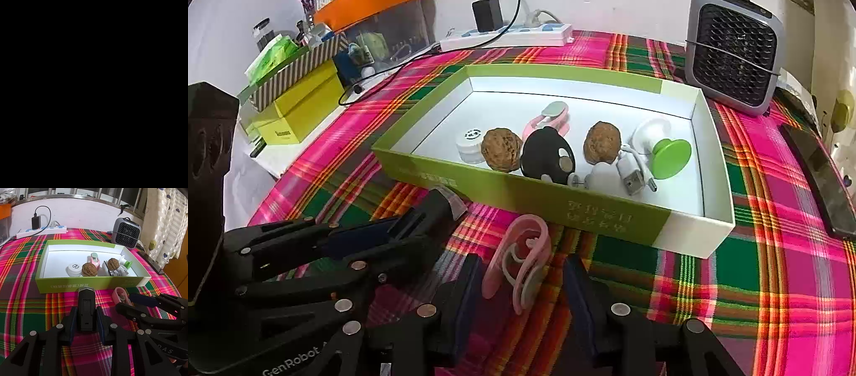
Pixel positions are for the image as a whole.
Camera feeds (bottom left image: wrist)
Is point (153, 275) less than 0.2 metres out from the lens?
no
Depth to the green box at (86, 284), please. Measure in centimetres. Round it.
~14 centimetres
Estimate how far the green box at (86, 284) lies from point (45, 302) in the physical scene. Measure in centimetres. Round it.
~7 centimetres
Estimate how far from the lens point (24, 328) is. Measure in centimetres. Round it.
~8 centimetres
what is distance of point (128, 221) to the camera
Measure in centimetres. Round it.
~27 centimetres
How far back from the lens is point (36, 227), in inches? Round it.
~11 inches
